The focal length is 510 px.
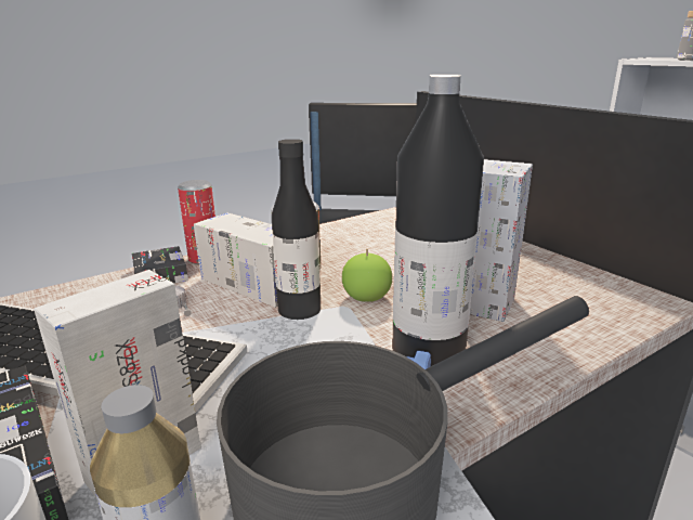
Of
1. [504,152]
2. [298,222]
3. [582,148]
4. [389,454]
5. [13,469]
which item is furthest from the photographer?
[504,152]

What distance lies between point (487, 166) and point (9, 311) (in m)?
0.655

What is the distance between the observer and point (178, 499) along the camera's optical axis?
1.083 ft

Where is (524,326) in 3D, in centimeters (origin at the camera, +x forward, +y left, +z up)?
(44.6, -15.5, -5.8)

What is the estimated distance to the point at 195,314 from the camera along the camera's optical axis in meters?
0.703

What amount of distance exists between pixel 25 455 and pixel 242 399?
0.588ft

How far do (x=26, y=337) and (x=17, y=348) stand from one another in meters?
0.027

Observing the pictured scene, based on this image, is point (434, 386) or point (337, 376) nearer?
point (434, 386)

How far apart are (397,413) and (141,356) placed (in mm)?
224

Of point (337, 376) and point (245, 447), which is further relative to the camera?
point (337, 376)

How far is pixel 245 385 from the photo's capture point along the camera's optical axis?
0.421 m

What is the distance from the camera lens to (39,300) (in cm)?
74.6

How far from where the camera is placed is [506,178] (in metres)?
0.605

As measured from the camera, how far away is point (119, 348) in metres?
0.384

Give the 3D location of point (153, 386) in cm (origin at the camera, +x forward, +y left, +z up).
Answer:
(41.5, 15.7, -10.2)

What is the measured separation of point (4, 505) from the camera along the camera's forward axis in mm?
334

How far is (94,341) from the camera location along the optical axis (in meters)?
0.368
